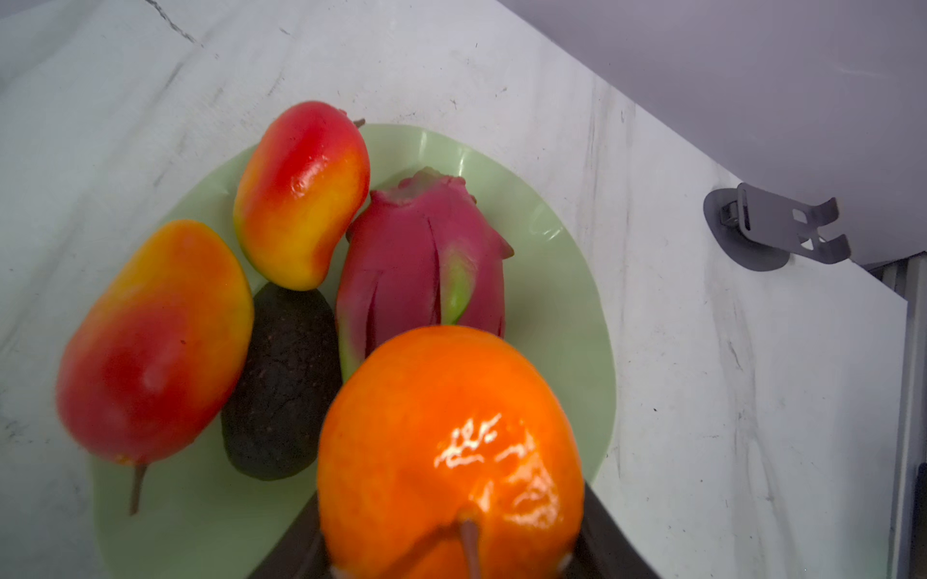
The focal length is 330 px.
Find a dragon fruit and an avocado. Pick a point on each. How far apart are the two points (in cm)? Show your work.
Dragon fruit: at (421, 261), depth ~ 13.8 cm
Avocado: at (284, 381), depth ~ 14.0 cm
Difference in the image plane ~ 7.7 cm
Depth difference = 14.0 - 13.8 = 0.2 cm
Total distance = sqrt(difference in the image plane**2 + depth difference**2) = sqrt(7.7**2 + 0.2**2) = 7.7 cm
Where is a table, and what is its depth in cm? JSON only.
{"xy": [703, 401], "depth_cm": 23.1}
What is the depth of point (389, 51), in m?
0.31
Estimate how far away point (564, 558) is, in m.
0.06
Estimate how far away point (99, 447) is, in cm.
10.0
